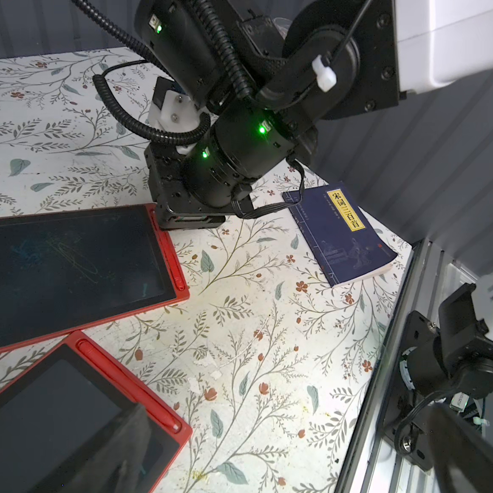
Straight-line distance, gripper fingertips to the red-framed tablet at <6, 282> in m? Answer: 0.323
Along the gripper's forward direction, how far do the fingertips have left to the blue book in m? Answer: 0.355
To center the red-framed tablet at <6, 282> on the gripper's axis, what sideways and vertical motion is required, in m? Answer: left by 0.267; down by 0.059
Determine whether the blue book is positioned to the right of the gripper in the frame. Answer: Yes
